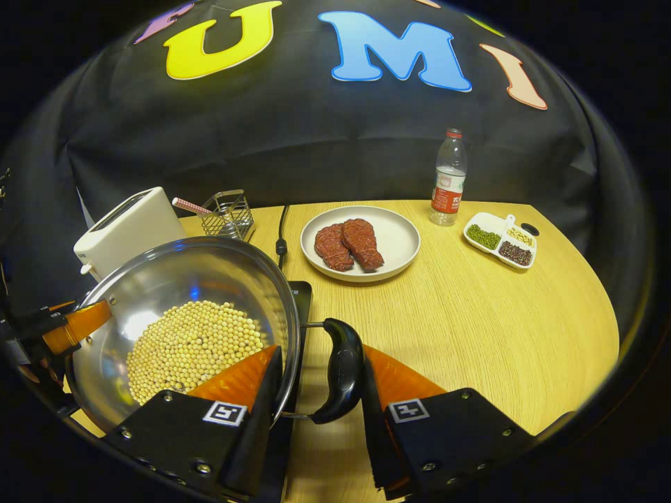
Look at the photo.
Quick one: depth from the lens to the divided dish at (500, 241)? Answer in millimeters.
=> Around 363 mm.
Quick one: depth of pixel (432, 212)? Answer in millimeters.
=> Around 451 mm.
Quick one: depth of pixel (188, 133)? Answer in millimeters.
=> Around 392 mm.
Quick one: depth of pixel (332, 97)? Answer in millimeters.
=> Around 386 mm.
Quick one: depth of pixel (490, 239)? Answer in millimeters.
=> Around 373 mm.
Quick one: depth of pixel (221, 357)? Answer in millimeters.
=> Around 160 mm.
